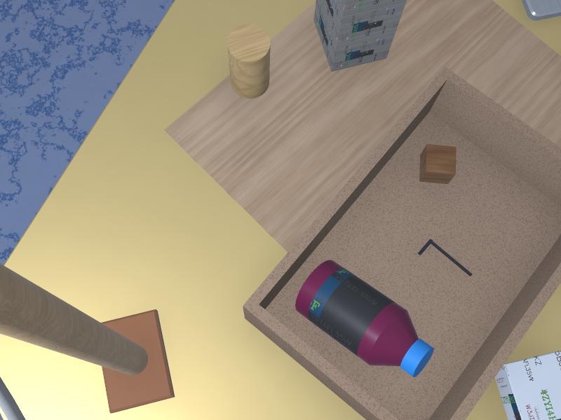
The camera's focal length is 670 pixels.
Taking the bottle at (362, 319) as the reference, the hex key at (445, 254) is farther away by 9.7 centimetres.
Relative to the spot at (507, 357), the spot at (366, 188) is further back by 11.8 centimetres.
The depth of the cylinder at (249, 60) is 63.2 centimetres.
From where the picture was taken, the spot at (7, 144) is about 154.6 centimetres away.
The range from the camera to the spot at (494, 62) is 72.7 centimetres.
